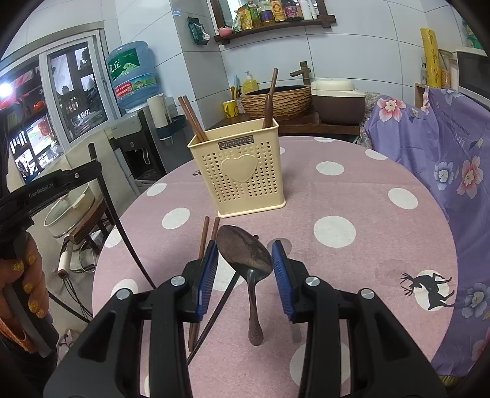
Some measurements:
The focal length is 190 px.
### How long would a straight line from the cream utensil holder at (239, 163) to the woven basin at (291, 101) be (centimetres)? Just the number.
62.1

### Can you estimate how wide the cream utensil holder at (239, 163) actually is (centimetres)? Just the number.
13.0

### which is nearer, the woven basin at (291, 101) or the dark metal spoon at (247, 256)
dark metal spoon

